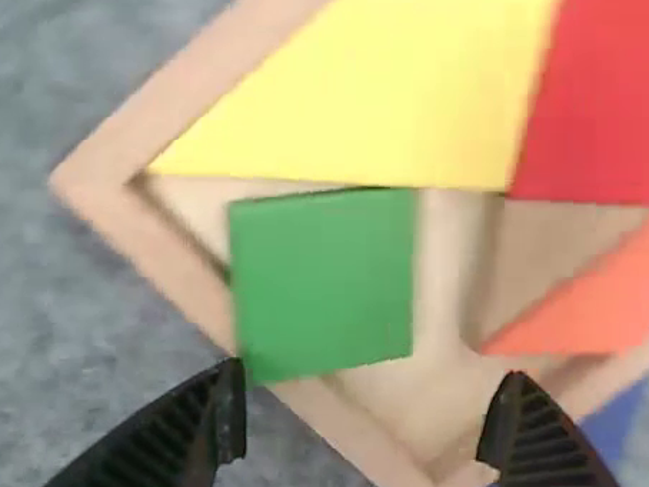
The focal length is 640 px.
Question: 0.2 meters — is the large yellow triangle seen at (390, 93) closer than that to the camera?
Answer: Yes.

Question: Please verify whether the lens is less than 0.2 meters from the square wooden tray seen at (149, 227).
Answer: Yes.

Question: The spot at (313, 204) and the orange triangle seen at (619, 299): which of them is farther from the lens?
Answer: Looks like the orange triangle seen at (619, 299).

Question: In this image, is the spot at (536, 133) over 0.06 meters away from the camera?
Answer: Yes.

